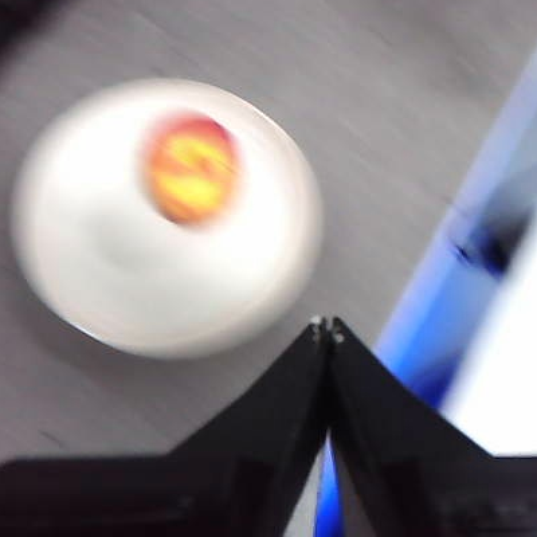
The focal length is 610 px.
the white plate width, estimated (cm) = 22.9
